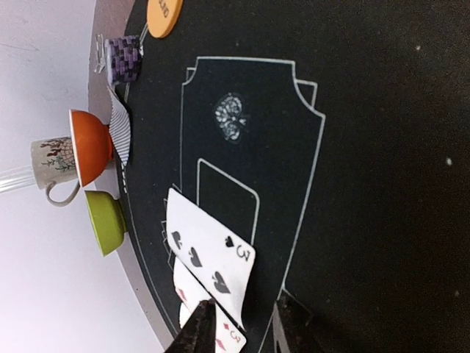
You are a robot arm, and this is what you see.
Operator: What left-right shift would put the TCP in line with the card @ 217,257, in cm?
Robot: 1.4 centimetres to the left
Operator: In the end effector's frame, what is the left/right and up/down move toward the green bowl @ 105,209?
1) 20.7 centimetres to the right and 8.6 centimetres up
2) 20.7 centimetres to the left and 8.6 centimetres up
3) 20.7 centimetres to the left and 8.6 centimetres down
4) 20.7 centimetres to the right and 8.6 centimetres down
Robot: 3)
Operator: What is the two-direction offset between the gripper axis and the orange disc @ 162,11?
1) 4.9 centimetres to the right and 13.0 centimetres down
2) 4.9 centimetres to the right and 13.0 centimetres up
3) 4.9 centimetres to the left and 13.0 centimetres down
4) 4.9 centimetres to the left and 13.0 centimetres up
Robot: 4)
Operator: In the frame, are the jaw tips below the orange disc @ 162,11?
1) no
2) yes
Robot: 2)
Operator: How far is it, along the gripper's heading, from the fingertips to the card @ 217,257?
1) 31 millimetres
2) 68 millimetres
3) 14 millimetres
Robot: 1)
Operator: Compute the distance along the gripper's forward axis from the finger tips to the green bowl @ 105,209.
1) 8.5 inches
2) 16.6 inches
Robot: 1)
